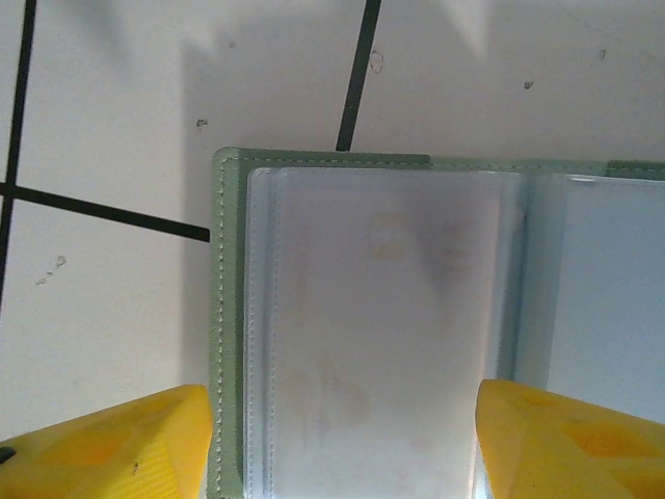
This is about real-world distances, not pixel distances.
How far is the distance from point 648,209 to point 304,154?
3.36 inches

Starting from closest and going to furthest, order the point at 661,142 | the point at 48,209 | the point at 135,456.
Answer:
1. the point at 135,456
2. the point at 661,142
3. the point at 48,209

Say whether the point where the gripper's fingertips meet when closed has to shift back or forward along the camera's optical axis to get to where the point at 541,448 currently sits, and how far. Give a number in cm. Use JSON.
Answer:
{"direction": "back", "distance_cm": 2.8}

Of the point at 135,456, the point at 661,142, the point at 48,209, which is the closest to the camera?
the point at 135,456

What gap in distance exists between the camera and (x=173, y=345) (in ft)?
0.41

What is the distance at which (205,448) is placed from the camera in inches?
3.61

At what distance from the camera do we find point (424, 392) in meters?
0.11

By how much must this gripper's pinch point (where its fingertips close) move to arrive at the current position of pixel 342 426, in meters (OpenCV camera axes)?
(0.001, 0.012, 0.017)

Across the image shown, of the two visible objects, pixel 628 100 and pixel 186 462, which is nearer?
pixel 186 462

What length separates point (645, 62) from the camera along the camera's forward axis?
0.336ft

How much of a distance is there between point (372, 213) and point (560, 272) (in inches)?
1.89

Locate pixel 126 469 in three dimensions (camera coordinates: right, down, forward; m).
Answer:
(-0.030, 0.032, 0.060)

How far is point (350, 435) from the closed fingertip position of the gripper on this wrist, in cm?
2.2

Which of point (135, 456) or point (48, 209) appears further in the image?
point (48, 209)

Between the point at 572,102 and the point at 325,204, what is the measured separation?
0.07 meters

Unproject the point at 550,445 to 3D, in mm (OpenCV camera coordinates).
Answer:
(34, 30, 63)

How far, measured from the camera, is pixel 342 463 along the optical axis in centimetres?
11.1

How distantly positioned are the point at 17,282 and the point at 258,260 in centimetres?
8.3

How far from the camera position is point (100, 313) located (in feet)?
0.41

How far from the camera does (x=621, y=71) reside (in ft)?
0.34

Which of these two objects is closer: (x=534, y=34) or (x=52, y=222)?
(x=534, y=34)

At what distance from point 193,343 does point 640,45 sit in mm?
145

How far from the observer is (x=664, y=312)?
0.317ft

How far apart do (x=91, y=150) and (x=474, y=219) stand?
11.1cm

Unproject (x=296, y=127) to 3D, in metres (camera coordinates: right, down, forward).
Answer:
(-0.010, -0.035, 0.114)

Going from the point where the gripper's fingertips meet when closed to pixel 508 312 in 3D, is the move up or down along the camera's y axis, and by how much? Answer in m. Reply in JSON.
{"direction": "up", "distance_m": 0.020}

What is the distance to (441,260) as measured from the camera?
103mm
